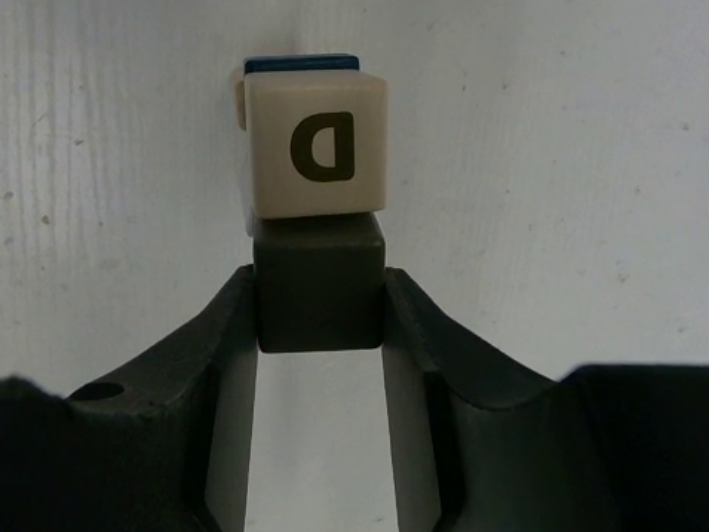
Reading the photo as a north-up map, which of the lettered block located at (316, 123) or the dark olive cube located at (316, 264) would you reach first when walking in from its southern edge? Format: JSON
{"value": "the dark olive cube"}
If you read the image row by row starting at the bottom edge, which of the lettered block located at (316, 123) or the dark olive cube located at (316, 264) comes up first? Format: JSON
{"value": "the dark olive cube"}
